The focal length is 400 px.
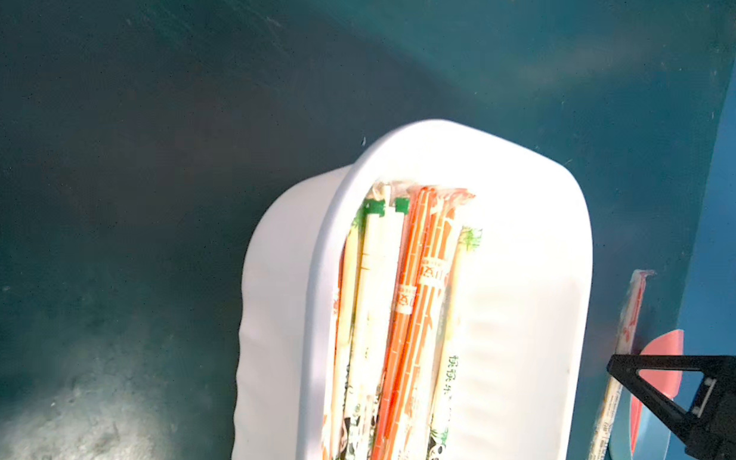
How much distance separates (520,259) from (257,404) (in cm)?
14.1

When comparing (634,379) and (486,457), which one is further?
(634,379)

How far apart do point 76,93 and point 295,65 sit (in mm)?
77

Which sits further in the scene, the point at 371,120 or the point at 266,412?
the point at 371,120

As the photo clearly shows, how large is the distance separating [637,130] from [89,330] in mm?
444

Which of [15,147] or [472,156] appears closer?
[15,147]

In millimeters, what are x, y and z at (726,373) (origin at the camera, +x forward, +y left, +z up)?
(304, -236, -93)

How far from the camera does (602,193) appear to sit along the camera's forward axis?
36.9cm

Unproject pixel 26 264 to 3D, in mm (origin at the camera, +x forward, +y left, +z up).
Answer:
(98, 96, -9)

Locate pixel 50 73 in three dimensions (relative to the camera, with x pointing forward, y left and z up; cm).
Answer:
(10.2, 8.8, 4.1)

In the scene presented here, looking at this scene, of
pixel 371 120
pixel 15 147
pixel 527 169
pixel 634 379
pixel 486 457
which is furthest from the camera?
pixel 634 379

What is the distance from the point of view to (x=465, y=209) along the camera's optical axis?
0.635 ft

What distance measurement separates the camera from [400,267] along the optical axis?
0.585 ft

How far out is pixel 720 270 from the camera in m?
0.58

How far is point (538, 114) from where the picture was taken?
11.23 inches

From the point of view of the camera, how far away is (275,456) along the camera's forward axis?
105 mm

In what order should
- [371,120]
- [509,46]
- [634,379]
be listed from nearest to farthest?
1. [371,120]
2. [509,46]
3. [634,379]

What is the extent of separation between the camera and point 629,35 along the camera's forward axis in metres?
0.37

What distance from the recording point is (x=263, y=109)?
0.486ft

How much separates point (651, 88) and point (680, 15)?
0.269 feet

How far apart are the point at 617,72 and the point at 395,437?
0.33 meters

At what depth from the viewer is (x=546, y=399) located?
0.20 metres

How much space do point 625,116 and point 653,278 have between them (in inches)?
7.71
